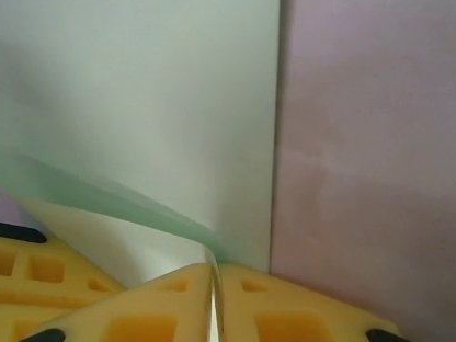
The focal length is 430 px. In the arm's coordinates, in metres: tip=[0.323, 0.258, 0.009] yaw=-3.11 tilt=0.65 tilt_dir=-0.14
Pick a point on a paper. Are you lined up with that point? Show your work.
Paper: pixel (138, 19)
Where the gripper would land, going straight down: (217, 283)
Gap right in the image ≈ -0.015 m
Gap up in the image ≈ 0.056 m
Image right, in the arm's axes = (cos(yaw), sin(yaw)) = (cos(-3.11), sin(-3.11)) = (-1.000, -0.032)
Image up, in the arm's axes = (-sin(yaw), cos(yaw)) = (0.032, -1.000)
Move = gap right * image right + gap up * image up = -0.015 * (-1.000, -0.032) + 0.056 * (0.032, -1.000) = (0.017, -0.056) m
New position = tip + move = (0.323, 0.258) + (0.017, -0.056) = (0.340, 0.202) m
Length of the move = sqrt(0.017^2 + (-0.056)^2) = 0.059 m
Lined up (within 0.02 m)? 0.059 >= 0.02, so no
